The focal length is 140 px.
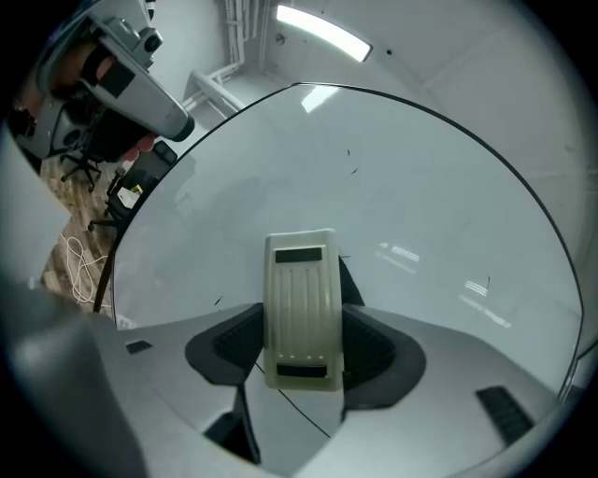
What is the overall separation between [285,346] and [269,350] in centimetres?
1.2

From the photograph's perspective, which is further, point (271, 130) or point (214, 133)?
point (214, 133)

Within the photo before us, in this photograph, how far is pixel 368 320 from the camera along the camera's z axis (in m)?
0.066

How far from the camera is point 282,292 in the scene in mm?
90

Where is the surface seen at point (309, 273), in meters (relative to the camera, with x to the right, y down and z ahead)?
(0.005, 0.023, 0.090)

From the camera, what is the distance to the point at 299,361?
7.3 cm

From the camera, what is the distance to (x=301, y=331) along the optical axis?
0.079 meters

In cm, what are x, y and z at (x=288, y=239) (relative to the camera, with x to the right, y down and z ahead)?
(-1.0, 0.1, 10.0)

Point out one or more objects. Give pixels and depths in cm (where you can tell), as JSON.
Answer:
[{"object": "whiteboard", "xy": [421, 216]}, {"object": "eraser", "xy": [302, 307], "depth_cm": 8.4}]

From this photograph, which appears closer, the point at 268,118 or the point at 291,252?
the point at 291,252

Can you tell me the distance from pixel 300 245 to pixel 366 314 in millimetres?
61

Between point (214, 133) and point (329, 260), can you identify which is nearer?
point (329, 260)

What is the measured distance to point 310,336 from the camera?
7.7 centimetres

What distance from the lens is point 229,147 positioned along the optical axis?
0.249m

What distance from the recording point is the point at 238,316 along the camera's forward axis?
72 mm

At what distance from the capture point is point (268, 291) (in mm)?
93

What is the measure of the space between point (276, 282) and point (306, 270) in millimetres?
22

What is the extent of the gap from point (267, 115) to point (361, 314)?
40.6cm
